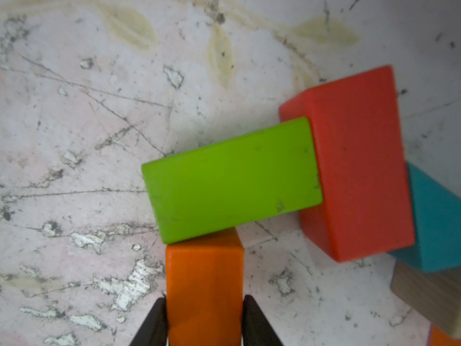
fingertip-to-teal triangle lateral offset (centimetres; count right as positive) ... +9
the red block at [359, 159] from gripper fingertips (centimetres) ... 8
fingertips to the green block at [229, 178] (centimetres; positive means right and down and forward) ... (+1, -6, +1)
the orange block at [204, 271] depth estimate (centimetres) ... 8
